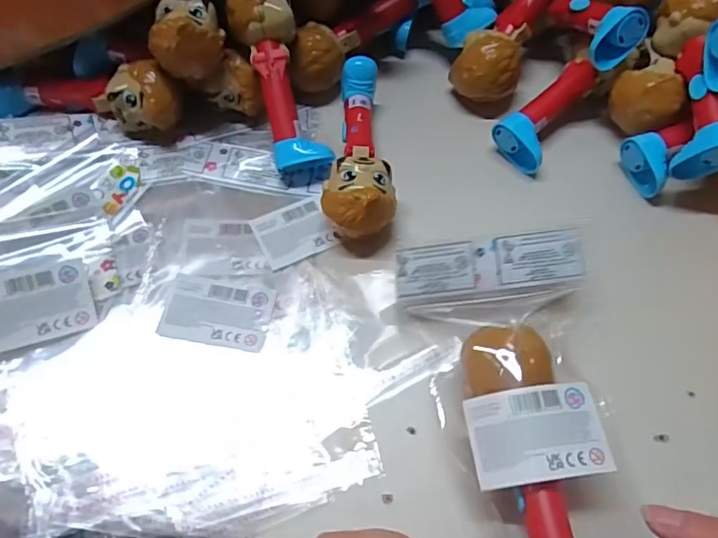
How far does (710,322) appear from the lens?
11.66 inches

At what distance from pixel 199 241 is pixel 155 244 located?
0.086 feet

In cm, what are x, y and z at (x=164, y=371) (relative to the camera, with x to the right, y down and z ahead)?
(-10.4, 5.5, 29.1)

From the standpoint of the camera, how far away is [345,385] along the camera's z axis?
0.961 feet

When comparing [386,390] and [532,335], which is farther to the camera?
[386,390]

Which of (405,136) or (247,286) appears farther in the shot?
(405,136)

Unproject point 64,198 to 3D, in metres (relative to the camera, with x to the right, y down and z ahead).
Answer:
(-0.176, -0.042, 0.325)

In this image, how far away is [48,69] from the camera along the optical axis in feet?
1.17

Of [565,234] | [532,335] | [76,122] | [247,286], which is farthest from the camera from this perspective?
[76,122]

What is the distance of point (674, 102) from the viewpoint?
330 millimetres

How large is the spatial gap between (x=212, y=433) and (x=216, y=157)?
0.18 meters

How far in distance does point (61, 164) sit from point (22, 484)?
189mm

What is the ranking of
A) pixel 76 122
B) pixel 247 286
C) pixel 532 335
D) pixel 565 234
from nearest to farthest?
pixel 532 335, pixel 565 234, pixel 247 286, pixel 76 122

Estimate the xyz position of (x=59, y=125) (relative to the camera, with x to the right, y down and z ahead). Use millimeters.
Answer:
(-192, -92, 348)

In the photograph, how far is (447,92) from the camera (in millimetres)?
390

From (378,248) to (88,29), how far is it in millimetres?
220

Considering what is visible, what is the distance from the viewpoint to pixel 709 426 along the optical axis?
0.907 ft

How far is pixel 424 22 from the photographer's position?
0.41 m

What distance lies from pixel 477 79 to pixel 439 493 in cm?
25.5

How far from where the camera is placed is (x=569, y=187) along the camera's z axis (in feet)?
1.12

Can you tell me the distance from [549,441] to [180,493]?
0.18 metres

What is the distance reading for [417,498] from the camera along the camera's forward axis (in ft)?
0.87

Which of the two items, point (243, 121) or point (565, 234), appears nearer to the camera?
point (565, 234)
